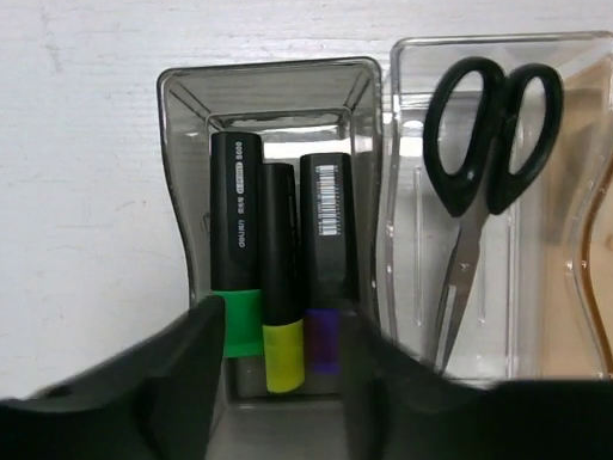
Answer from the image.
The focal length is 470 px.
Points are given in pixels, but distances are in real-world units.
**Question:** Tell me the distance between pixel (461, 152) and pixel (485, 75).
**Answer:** Around 5.7 cm, point to point.

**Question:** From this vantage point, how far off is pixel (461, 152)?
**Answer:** Depth: 23.4 cm.

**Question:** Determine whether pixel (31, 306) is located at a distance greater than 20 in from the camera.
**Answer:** no

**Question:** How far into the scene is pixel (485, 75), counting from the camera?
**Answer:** 18.2 cm.

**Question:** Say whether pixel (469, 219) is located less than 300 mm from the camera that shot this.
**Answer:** yes

